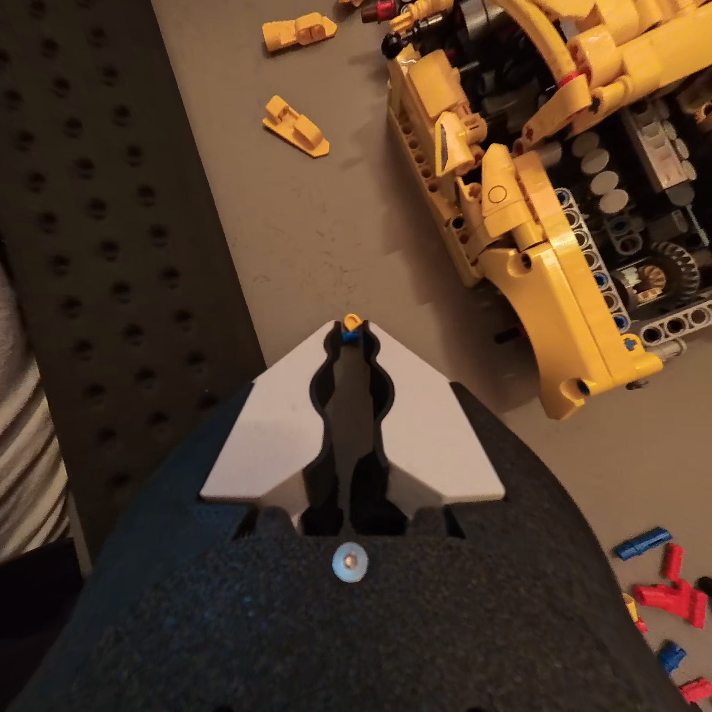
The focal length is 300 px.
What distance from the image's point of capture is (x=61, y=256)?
0.142 meters

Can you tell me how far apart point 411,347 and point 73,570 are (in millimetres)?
214

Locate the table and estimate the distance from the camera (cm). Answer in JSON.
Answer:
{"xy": [308, 231], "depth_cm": 15.9}

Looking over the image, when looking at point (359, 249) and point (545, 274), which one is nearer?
point (545, 274)

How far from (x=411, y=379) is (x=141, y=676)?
0.081 m

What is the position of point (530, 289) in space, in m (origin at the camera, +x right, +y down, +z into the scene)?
(0.062, -0.024, 0.106)

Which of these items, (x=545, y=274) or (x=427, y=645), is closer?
(x=427, y=645)

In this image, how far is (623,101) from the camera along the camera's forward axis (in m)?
0.084

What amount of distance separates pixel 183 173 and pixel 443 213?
13.2cm

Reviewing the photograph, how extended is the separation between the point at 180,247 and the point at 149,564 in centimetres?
13.8

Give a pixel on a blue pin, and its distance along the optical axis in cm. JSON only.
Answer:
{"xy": [349, 336], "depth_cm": 15.2}

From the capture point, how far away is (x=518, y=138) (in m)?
0.108

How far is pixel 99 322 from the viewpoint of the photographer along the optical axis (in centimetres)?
14.1

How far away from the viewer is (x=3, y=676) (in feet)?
0.327

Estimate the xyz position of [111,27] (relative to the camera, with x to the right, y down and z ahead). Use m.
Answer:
(-0.123, -0.165, 0.151)

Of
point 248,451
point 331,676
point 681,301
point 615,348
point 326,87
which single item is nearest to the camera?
point 331,676

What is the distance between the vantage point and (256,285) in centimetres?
16.1

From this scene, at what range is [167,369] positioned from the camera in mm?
140

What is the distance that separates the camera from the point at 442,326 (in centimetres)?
15.2
